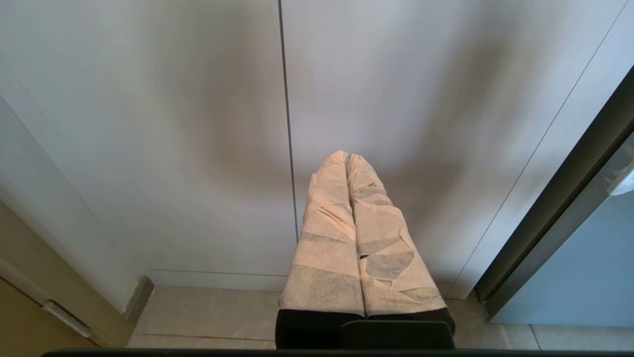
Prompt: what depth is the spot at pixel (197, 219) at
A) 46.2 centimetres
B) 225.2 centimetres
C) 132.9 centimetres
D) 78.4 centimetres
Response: D) 78.4 centimetres

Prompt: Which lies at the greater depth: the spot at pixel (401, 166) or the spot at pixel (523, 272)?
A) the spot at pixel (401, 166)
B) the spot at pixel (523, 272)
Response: B) the spot at pixel (523, 272)

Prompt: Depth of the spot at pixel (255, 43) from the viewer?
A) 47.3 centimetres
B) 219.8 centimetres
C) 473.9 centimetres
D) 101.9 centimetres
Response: A) 47.3 centimetres

